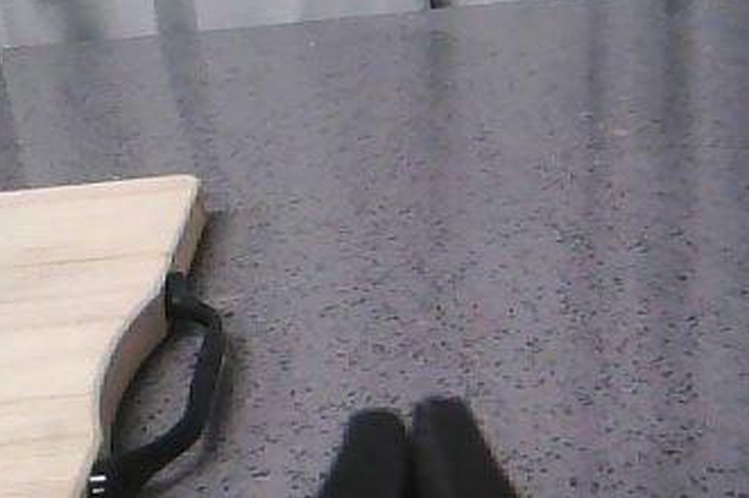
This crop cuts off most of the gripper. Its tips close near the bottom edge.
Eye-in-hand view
Query: Looking down from my wrist, is the black handle at x=207, y=374 off to my left? Return a boolean.
Result: True
Query: How far ahead, along the approach direction, is the black handle at x=207, y=374 from the gripper fingers in centimetres?
Result: 17
